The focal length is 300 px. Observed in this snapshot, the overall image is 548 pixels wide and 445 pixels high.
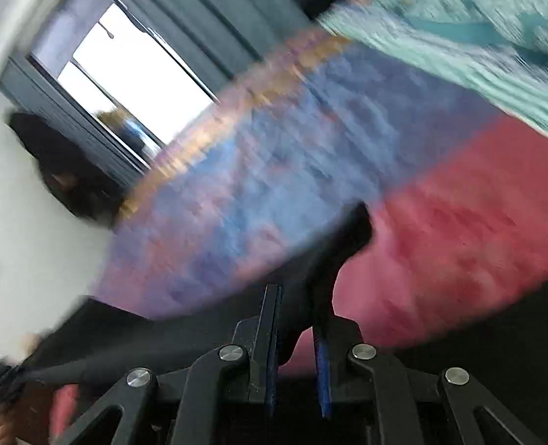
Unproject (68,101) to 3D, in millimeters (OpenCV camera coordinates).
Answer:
(-2366, -1356, 2676)

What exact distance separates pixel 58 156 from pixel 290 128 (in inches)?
116.60

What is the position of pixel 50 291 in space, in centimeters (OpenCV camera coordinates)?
(-199.0, 61.7, 209.8)

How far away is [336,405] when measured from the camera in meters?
0.064

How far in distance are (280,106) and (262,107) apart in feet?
0.421

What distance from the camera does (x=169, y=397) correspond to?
6.7 cm

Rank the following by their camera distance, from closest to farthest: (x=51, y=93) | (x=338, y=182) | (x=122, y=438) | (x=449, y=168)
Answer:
1. (x=122, y=438)
2. (x=449, y=168)
3. (x=338, y=182)
4. (x=51, y=93)

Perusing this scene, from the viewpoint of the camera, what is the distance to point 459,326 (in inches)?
7.62

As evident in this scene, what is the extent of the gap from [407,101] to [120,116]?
4041 millimetres

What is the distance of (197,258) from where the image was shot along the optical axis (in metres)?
0.554

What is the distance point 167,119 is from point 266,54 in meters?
2.118

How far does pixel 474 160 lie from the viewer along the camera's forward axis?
0.925 feet

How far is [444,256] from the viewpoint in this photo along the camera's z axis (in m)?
0.245

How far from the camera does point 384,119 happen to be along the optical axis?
44.8 centimetres

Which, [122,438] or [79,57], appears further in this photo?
[79,57]

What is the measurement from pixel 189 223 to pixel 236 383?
0.647m

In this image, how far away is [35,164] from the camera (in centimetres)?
249.1

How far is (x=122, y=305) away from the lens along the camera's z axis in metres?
0.663

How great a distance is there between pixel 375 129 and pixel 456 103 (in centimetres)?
14.0

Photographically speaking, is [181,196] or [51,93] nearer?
[181,196]

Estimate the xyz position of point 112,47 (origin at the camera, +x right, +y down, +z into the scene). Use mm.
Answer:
(-2141, -2248, 3051)

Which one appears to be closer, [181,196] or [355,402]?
[355,402]

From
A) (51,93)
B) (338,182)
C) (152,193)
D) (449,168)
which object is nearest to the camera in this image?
(449,168)
